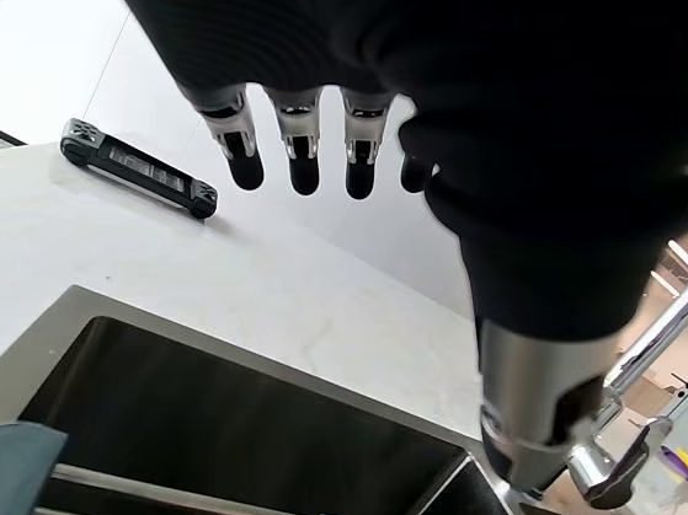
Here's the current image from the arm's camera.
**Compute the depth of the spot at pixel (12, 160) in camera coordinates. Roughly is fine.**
Its depth is about 37 centimeters.

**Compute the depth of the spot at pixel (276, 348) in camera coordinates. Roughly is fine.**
Its depth is about 36 centimeters.

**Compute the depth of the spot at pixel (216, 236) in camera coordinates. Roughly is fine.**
Its depth is about 52 centimeters.

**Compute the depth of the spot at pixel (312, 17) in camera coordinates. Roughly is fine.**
Its depth is about 6 centimeters.

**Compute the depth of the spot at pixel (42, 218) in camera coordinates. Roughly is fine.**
Its depth is about 32 centimeters.

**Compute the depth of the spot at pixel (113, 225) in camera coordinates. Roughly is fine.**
Its depth is about 38 centimeters.

